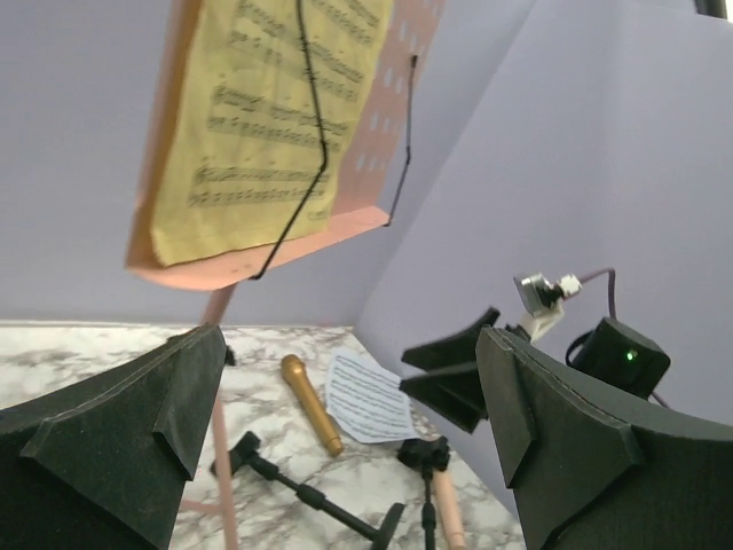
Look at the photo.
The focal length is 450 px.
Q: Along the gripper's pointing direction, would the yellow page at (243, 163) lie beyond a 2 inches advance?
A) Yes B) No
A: A
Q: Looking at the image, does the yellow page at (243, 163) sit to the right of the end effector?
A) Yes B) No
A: B
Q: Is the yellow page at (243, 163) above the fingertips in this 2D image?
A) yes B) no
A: A
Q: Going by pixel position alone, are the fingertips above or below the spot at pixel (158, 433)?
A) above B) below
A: A
